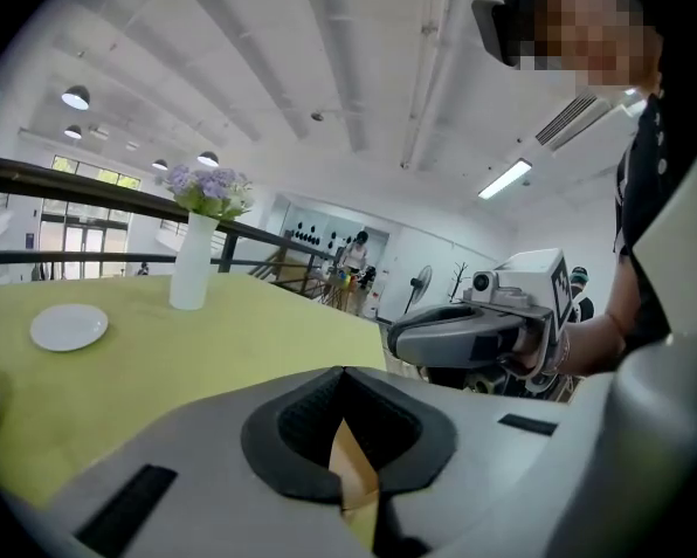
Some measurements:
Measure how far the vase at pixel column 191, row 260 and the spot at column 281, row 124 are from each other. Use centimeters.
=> About 454.5 cm, straight-line.
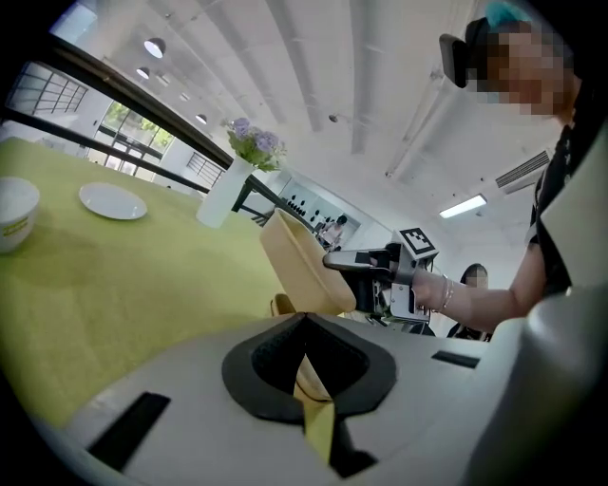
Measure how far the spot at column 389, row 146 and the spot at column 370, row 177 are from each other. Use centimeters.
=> About 101.0 cm, straight-line.
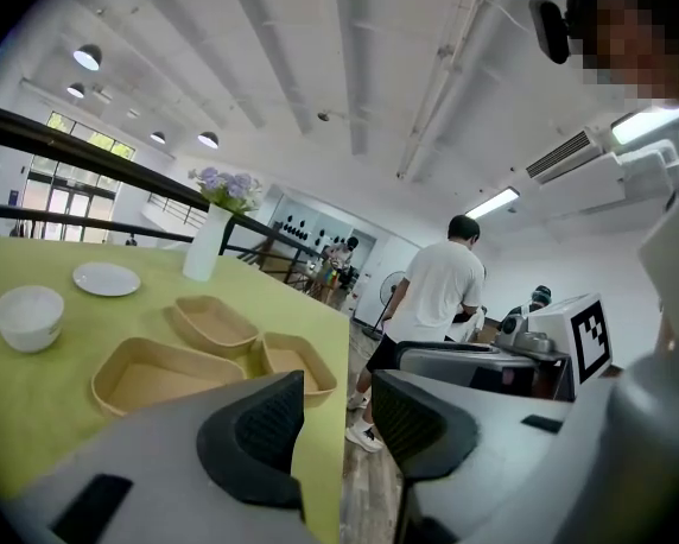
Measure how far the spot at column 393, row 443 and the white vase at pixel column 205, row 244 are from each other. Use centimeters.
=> About 62.3 cm, straight-line.
